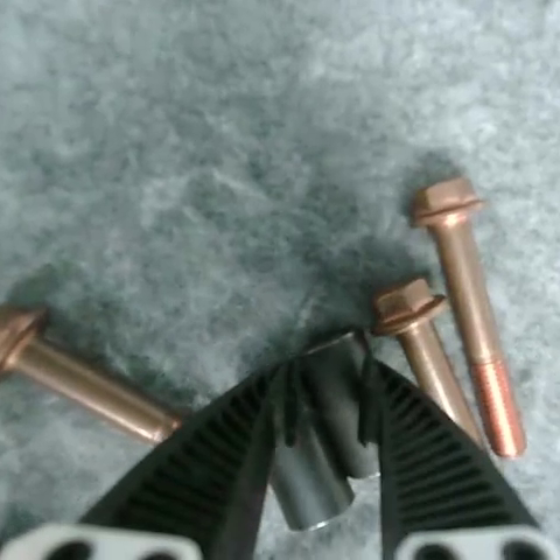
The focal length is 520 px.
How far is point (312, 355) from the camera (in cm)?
11.3
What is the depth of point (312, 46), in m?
0.11
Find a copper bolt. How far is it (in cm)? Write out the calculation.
Location: (445, 204)
Endpoints: (442, 182), (491, 446)
Apparent size = sqrt((491 - 442)^2 + (446 - 182)^2) = 269 px
Real size ≈ 5.9 cm
Depth = focal length * real size / apparent size = 520 * 5.9 / 269 = 11.4 cm
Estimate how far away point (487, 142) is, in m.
0.12
